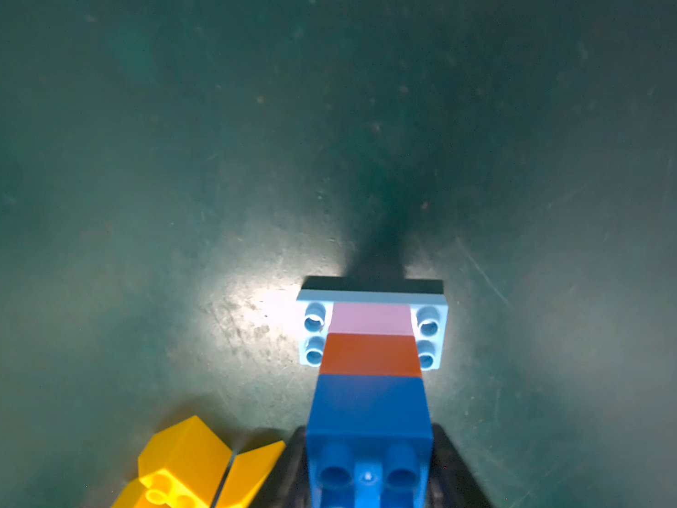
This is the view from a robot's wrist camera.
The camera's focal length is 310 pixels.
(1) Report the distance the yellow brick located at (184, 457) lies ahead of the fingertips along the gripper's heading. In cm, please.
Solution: Looks like 3.6 centimetres.
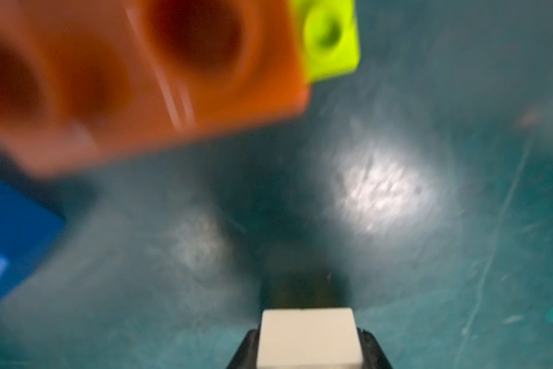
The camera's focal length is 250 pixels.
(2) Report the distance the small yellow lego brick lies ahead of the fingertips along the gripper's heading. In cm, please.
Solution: Looks like 0.8 centimetres.
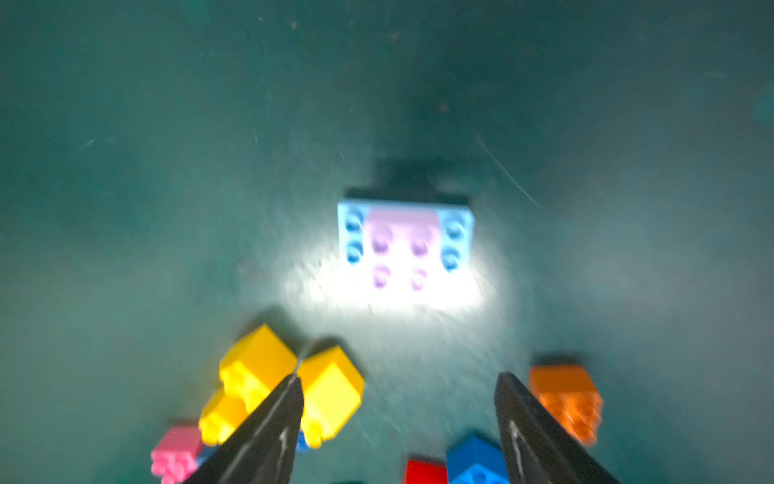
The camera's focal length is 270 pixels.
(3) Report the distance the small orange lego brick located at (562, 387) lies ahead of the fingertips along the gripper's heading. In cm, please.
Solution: Looks like 4.4 centimetres.
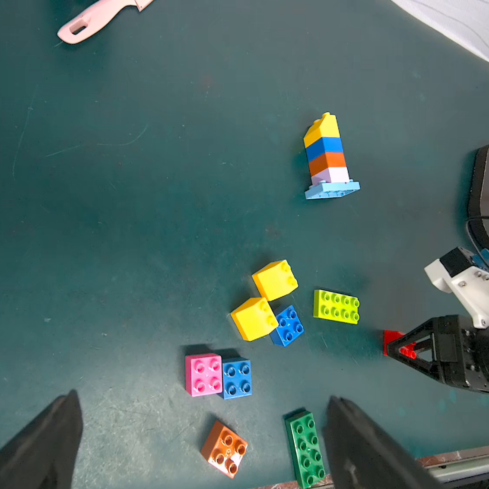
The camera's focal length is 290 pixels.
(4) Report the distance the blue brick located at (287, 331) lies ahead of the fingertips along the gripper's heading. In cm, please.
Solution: Looks like 17.9 centimetres.
